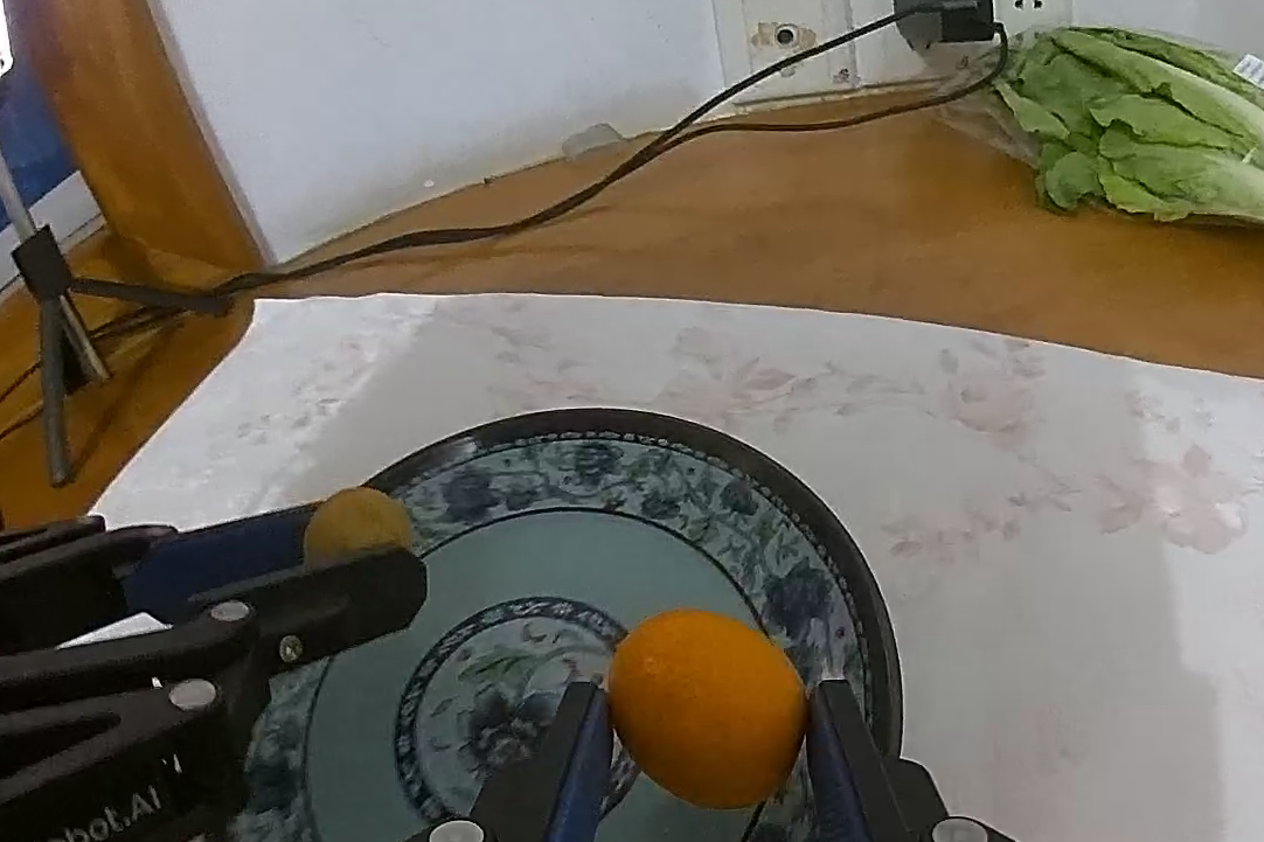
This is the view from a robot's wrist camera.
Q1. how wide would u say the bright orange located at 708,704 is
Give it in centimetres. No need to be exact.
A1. It's about 3cm across.

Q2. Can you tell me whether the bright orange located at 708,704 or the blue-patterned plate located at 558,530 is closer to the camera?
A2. The bright orange is closer.

